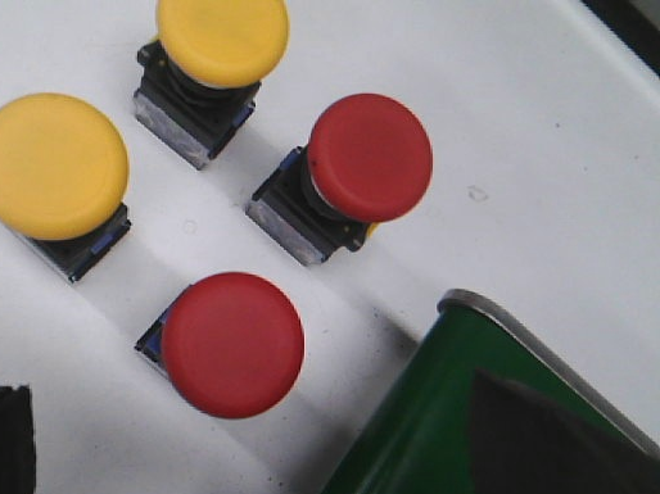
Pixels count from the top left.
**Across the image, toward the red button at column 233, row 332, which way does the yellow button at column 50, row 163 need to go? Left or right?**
Right

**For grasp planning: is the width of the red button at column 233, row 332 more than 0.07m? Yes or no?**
No

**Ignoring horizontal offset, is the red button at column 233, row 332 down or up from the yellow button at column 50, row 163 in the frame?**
Down

